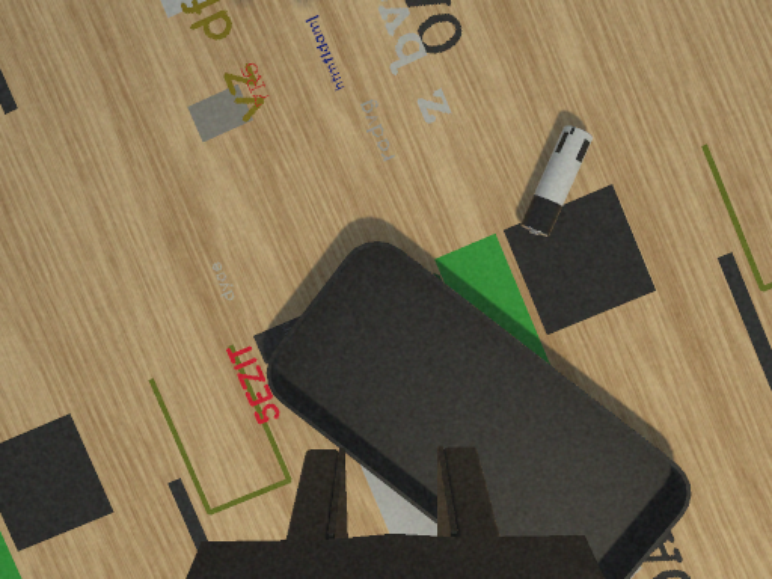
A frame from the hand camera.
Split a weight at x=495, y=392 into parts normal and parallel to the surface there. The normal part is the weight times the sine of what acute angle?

90°

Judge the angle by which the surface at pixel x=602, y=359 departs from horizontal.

0°

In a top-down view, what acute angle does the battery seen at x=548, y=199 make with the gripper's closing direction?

66°

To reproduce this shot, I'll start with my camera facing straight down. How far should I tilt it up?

5°

